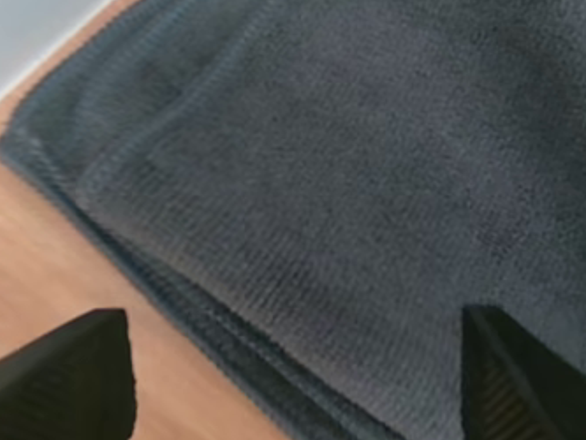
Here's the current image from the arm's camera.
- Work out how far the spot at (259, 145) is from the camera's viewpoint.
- About 190 millimetres.
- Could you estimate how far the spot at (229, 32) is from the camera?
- About 199 millimetres.
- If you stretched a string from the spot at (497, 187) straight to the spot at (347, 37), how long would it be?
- About 62 millimetres.
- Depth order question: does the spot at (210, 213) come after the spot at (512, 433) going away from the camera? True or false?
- True.
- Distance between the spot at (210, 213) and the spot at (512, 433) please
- About 118 millimetres.
